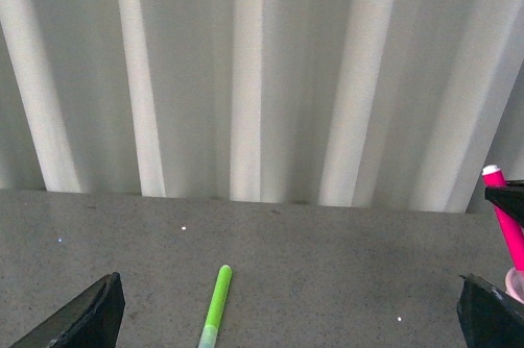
Left or right of the claw is the green marker?
1) right 2) left
Answer: 2
how far forward must the claw go to be level with the green marker
1) 46 cm 2) 23 cm
Answer: 2
